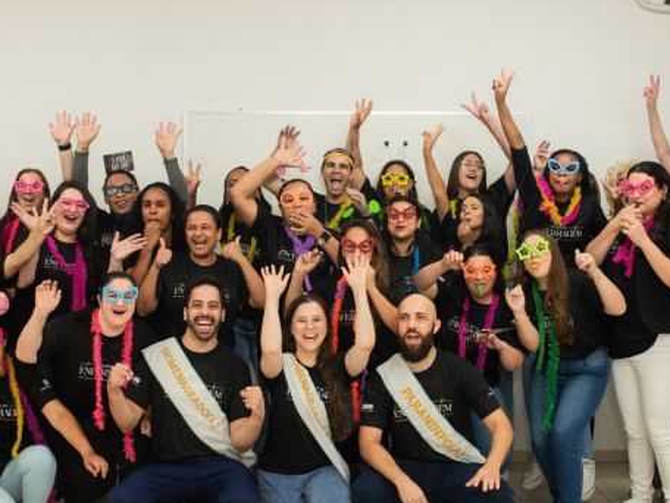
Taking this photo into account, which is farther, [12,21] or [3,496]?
[12,21]

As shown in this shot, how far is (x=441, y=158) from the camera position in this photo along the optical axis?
16.6 ft

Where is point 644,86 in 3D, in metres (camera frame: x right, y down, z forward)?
(1.72, -0.92, 5.11)

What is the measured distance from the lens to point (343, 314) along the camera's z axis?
12.7ft

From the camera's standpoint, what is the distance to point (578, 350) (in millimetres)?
3824

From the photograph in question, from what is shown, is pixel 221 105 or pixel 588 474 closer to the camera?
pixel 588 474

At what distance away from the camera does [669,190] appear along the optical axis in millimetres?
3933

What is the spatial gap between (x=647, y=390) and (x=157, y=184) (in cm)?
234

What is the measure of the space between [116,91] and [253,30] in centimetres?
83

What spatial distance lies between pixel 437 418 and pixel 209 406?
891 millimetres

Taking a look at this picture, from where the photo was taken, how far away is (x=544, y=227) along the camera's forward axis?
4.24 m

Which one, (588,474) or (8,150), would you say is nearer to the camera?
(588,474)

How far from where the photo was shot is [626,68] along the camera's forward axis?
16.8 ft

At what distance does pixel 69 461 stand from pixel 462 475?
63.4 inches

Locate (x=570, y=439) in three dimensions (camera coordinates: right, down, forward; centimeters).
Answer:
(97, 77, 376)

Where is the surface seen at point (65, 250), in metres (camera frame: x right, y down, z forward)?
(-1.18, 0.00, 3.90)

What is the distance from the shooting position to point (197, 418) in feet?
11.5

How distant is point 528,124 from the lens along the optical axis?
16.6ft

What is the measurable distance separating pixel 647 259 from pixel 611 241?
0.57 feet

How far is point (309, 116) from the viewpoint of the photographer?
16.4 ft

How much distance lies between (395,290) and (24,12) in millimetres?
2684
